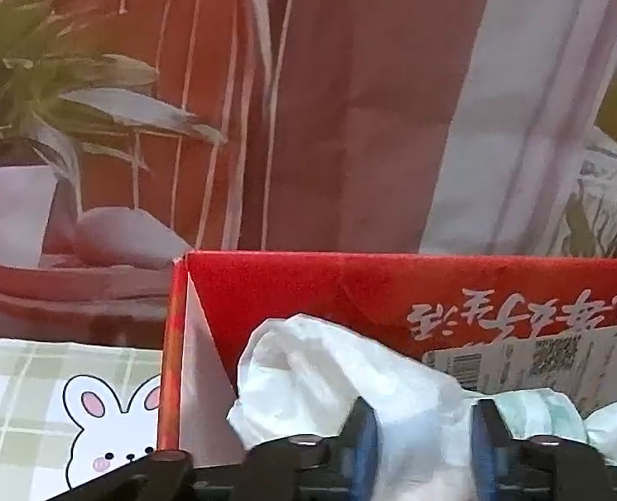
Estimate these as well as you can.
* **distance camera to the surface at (396,32):** 33 centimeters
* **distance camera to the surface at (427,207):** 40 centimeters
* **distance camera to the surface at (520,299):** 25 centimeters
